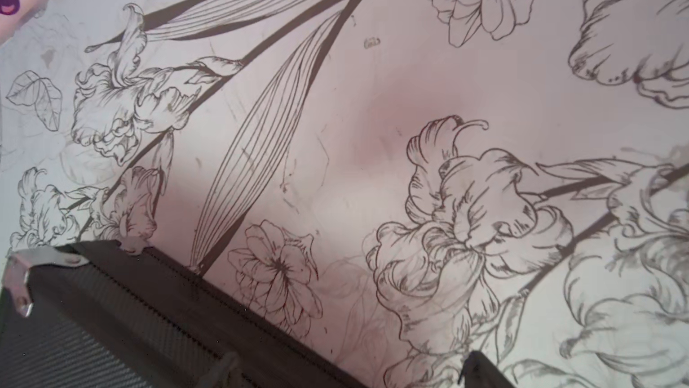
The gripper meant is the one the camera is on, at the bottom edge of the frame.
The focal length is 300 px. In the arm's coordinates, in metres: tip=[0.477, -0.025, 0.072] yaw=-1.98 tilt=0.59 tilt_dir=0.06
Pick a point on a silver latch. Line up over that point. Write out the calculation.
Silver latch: pixel (43, 255)
Where the gripper would land: (388, 313)
Gap right in the image ≈ -0.157 m
Gap up in the image ≈ 0.027 m
Image right, in the arm's axes = (cos(yaw), sin(yaw)) = (cos(-1.98), sin(-1.98)) = (-0.398, -0.917)
Image up, in the arm's axes = (-sin(yaw), cos(yaw)) = (0.917, -0.398)
Move = gap right × image right + gap up × image up = -0.157 × (-0.398, -0.917) + 0.027 × (0.917, -0.398) = (0.087, 0.133) m
New position = tip + move = (0.477, -0.025) + (0.087, 0.133) = (0.564, 0.108) m
Length of the move = √(0.087² + 0.133²) = 0.159 m
Lined up to begin with (within 0.02 m)? 0.159 ≥ 0.02, so no
